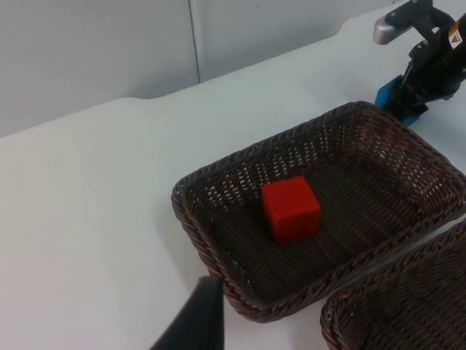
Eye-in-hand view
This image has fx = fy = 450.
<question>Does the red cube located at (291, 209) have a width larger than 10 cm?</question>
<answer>No.</answer>
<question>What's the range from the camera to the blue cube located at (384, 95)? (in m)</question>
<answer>Approximately 0.611 m.</answer>
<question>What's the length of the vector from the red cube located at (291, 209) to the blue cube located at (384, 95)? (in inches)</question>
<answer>I'd say 9.8 in.</answer>
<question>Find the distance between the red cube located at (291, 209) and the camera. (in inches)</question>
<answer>The camera is 18.5 in from the red cube located at (291, 209).</answer>
